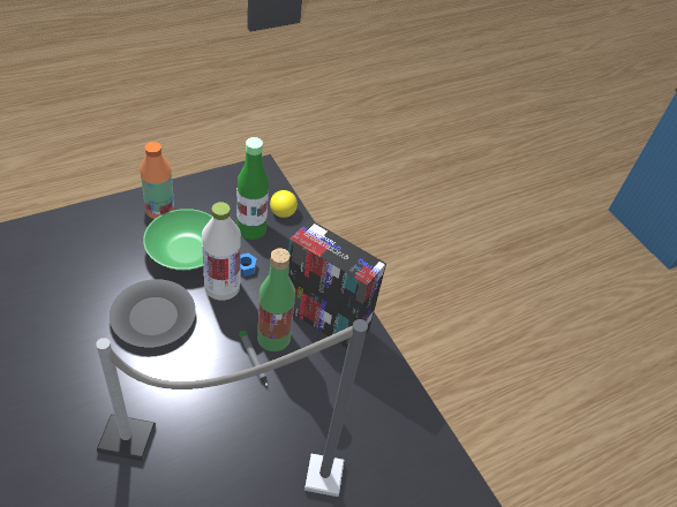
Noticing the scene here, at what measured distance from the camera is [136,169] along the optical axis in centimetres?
263.3

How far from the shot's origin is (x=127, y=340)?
121.0cm

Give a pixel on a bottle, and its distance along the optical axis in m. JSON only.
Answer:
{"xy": [156, 181], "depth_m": 1.342}

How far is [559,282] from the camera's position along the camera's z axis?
2502mm

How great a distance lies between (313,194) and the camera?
265.6 centimetres

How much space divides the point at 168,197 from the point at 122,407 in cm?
50.3

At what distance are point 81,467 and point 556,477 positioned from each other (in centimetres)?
142.4

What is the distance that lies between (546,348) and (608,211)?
2.577ft

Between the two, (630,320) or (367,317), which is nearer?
(367,317)

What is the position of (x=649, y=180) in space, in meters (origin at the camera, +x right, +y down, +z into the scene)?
(1.147, -0.270, 2.558)

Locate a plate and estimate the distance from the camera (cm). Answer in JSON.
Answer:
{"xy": [152, 312], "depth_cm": 126.7}

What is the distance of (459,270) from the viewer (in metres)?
2.487

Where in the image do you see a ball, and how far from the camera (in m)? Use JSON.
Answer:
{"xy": [283, 203], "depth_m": 1.423}

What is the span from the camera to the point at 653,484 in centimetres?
202.9

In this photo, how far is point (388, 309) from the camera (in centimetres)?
233.6

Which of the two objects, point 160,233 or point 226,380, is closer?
point 226,380

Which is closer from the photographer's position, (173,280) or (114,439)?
(114,439)

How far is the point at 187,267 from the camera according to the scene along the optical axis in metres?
1.299

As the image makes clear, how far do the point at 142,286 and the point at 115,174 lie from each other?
144.0 cm

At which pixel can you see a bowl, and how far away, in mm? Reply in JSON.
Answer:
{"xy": [177, 239], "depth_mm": 1388}

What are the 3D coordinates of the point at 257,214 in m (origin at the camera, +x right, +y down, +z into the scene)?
(-0.159, -0.076, 1.364)
